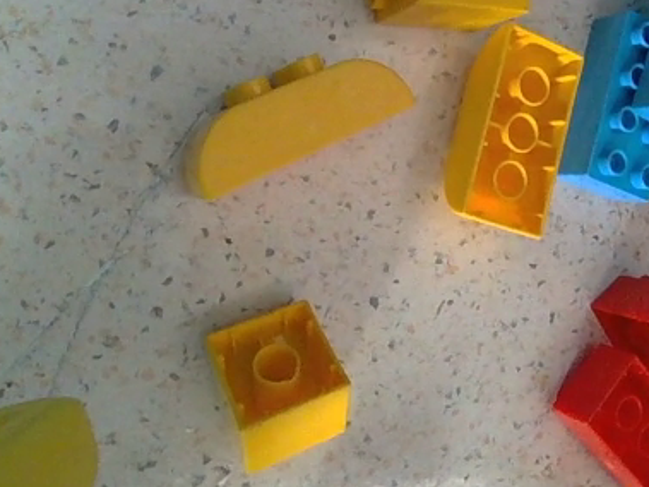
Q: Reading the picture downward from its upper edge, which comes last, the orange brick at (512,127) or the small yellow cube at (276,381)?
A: the small yellow cube
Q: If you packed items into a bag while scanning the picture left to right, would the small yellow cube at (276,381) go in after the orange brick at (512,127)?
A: no
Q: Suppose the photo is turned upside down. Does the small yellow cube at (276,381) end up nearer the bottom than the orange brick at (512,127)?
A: no
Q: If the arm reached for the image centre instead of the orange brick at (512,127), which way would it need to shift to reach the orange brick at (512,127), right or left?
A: right
